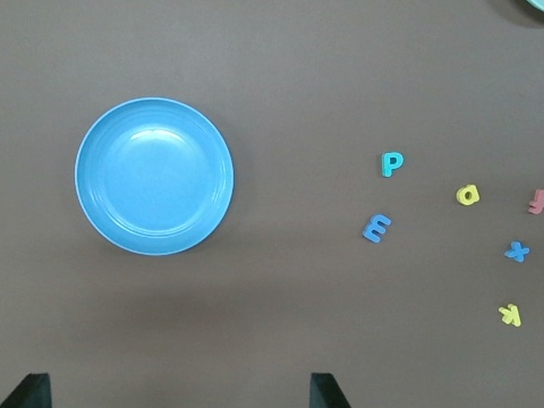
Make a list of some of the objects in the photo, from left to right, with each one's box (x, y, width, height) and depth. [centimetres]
- blue plate: [75, 97, 158, 158], 56.8 cm
- blue letter: [363, 214, 28, 30], 59.0 cm
- blue letter: [382, 152, 21, 25], 57.7 cm
- yellow letter: [457, 184, 22, 22], 59.0 cm

